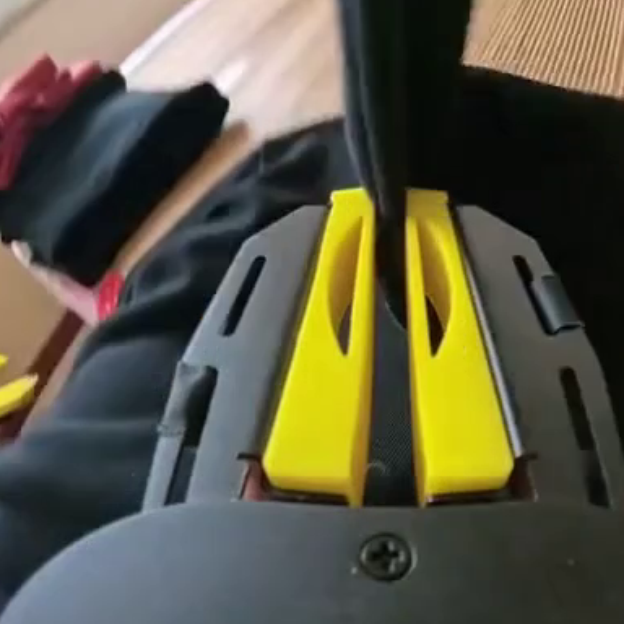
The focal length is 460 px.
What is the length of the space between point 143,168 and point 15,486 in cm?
40.8

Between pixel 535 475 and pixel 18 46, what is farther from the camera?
pixel 18 46

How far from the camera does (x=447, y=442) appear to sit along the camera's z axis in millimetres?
67

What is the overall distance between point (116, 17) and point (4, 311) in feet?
3.599

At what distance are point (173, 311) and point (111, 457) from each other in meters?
0.113

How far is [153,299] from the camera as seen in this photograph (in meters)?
0.341

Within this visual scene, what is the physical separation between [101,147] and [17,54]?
107.1 centimetres

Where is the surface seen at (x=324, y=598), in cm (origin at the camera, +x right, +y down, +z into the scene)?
(0.0, 3.4, 4.9)

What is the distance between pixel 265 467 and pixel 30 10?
1.705m

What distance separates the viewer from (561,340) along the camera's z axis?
7.4cm

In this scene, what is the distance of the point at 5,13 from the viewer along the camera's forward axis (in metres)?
1.116

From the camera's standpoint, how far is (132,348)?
12.91 inches

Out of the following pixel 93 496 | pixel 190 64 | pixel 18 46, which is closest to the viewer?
pixel 93 496

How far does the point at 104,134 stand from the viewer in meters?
0.583

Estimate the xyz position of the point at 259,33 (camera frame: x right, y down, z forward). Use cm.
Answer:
(-11.6, -51.6, 75.5)

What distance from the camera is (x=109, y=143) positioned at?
56.4 centimetres

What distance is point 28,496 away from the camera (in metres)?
0.274

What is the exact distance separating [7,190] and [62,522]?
1.757ft

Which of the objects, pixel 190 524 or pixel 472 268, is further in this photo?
pixel 472 268

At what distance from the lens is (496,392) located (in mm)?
71

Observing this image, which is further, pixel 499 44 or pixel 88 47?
pixel 88 47

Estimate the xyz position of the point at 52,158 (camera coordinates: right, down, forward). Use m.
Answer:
(-0.393, -0.205, 0.600)

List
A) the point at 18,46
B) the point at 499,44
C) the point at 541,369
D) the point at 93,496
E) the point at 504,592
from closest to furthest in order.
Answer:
the point at 504,592 → the point at 541,369 → the point at 93,496 → the point at 499,44 → the point at 18,46
